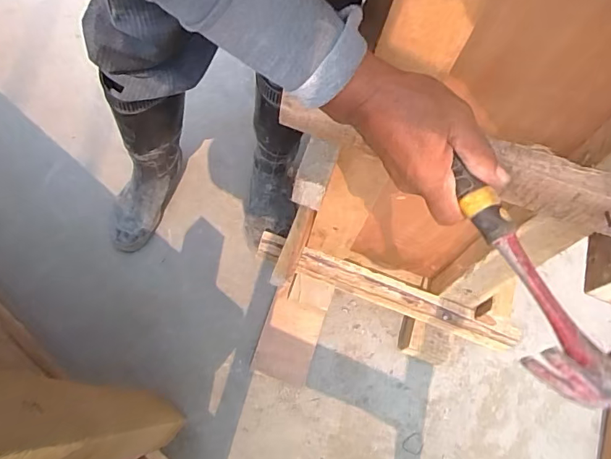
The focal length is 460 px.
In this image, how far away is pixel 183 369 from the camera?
2.783ft

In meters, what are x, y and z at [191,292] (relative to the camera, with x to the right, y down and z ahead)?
(-0.231, 0.127, 0.923)

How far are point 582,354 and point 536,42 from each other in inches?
11.00

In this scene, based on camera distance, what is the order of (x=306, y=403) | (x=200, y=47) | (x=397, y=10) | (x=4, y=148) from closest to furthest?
(x=397, y=10), (x=200, y=47), (x=306, y=403), (x=4, y=148)

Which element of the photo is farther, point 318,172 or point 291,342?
point 291,342

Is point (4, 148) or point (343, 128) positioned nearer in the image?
point (343, 128)

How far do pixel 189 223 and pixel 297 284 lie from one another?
0.279m

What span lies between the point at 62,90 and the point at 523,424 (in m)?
1.205

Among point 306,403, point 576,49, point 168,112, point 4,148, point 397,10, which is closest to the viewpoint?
point 397,10

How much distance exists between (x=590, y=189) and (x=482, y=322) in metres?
0.399

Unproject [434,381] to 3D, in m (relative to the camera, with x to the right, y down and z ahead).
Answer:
(0.239, 0.285, 0.887)

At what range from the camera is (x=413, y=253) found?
0.833 metres

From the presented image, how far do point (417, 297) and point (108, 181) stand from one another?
685 mm

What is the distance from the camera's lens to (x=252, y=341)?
85.9 centimetres

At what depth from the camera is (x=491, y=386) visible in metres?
0.896

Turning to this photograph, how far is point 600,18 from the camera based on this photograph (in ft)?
1.304

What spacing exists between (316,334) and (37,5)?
111.7 cm

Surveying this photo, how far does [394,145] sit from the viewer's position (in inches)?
13.60

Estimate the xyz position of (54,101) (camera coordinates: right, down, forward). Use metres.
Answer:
(-0.585, -0.298, 1.044)

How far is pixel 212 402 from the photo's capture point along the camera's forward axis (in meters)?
0.823

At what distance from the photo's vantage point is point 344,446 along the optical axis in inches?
32.89

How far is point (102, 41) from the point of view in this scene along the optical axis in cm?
55.9

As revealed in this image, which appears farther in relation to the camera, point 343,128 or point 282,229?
point 282,229
